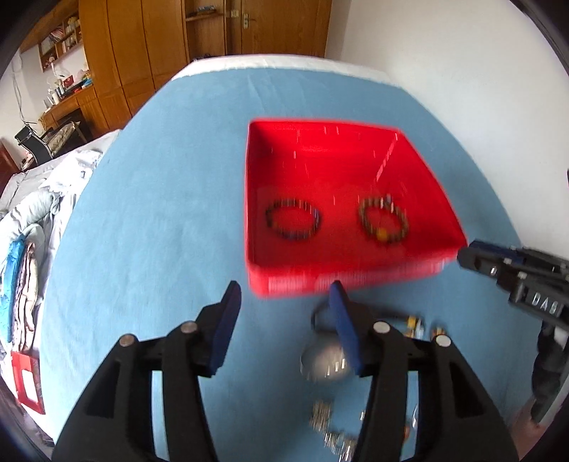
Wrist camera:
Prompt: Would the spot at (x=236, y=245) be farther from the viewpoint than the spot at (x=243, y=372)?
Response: Yes.

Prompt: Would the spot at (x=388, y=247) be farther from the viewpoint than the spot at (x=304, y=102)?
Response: No.

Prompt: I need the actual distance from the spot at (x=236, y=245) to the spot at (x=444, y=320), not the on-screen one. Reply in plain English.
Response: Straight-line distance, the spot at (x=236, y=245) to the spot at (x=444, y=320): 0.275 metres.

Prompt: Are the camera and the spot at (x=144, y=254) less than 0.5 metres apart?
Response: Yes.

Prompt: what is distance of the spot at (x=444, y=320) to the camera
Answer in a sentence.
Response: Seen from the camera, the spot at (x=444, y=320) lies at a depth of 0.205 metres.

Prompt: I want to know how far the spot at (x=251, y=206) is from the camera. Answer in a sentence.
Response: The distance between the lens and the spot at (x=251, y=206) is 0.223 metres.

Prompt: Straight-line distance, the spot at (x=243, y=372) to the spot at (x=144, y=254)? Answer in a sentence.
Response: In the real scene, the spot at (x=243, y=372) and the spot at (x=144, y=254) are separated by 0.180 metres, point to point.

